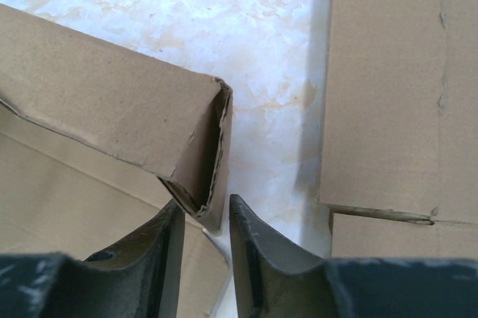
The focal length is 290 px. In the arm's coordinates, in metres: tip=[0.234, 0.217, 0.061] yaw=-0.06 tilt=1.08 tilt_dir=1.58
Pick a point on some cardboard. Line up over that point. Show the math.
Cardboard: at (139, 108)
Where the gripper would land: (207, 200)
Gap right in the image ≈ -0.020 m
Gap up in the image ≈ 0.032 m
Image right, in the arm's axes = (cos(yaw), sin(yaw)) = (cos(-0.06), sin(-0.06)) = (0.998, -0.060)
Image up, in the arm's axes = (-sin(yaw), cos(yaw)) = (0.060, 0.998)
Move = gap right * image right + gap up * image up = -0.020 * (0.998, -0.060) + 0.032 * (0.060, 0.998) = (-0.018, 0.033) m
New position = tip + move = (0.234, 0.217) + (-0.018, 0.033) = (0.216, 0.250) m
Distance to move = sqrt((-0.018)^2 + 0.033^2) = 0.038 m
Lined up already (within 0.02 m)? 0.038 >= 0.02, so no
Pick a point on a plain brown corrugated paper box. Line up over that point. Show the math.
Plain brown corrugated paper box: at (409, 170)
Where the gripper would land: (207, 200)
Gap right in the image ≈ 0.106 m
Gap up in the image ≈ 0.016 m
Image right, in the arm's axes = (cos(yaw), sin(yaw)) = (cos(-0.06), sin(-0.06)) = (0.998, -0.060)
Image up, in the arm's axes = (-sin(yaw), cos(yaw)) = (0.060, 0.998)
Move = gap right * image right + gap up * image up = 0.106 * (0.998, -0.060) + 0.016 * (0.060, 0.998) = (0.107, 0.010) m
New position = tip + move = (0.234, 0.217) + (0.107, 0.010) = (0.341, 0.227) m
Distance to move = sqrt(0.107^2 + 0.010^2) = 0.107 m
Lined up already (within 0.02 m)? 0.107 >= 0.02, so no
